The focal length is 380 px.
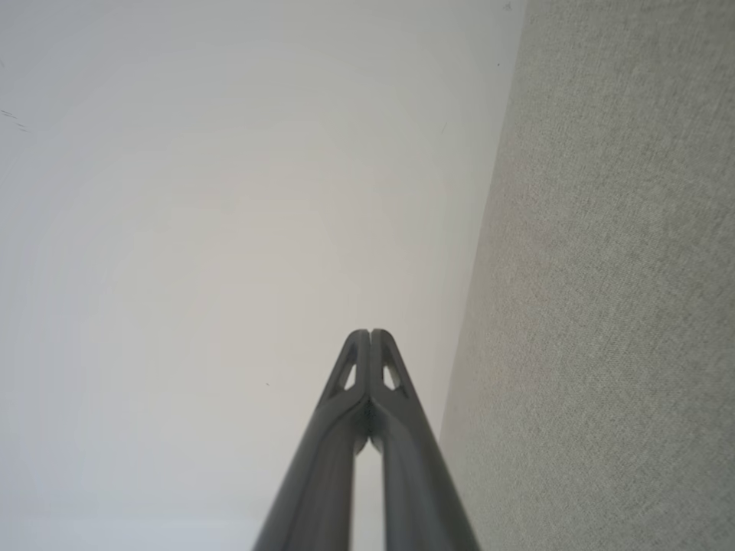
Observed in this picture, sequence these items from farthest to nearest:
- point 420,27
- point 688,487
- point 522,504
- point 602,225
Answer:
point 420,27 → point 522,504 → point 602,225 → point 688,487

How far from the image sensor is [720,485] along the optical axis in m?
0.129

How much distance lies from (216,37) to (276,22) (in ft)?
0.248

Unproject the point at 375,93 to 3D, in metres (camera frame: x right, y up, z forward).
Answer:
(0.012, 0.244, 0.504)

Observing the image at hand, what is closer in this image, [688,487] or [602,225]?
[688,487]

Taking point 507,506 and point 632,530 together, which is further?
point 507,506

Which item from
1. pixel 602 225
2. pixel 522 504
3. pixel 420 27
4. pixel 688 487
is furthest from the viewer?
pixel 420 27

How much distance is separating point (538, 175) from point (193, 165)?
0.446m

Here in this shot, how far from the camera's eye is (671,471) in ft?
0.490

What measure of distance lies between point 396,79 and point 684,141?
422 mm

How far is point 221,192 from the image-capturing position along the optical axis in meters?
0.530

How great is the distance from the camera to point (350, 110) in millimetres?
508

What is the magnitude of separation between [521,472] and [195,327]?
1.705 feet

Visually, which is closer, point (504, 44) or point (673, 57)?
point (673, 57)

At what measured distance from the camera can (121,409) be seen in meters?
0.670

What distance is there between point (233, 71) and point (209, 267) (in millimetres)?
275

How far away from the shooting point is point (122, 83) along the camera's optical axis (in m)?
0.466

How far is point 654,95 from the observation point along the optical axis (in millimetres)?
159

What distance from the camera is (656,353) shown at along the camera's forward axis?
15.7cm

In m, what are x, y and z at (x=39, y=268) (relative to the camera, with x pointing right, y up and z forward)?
(-0.488, 0.010, 0.551)

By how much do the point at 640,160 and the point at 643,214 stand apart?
25 mm

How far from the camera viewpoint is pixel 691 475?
0.140m

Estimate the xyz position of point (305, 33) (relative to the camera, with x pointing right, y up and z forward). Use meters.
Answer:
(-0.076, 0.303, 0.466)
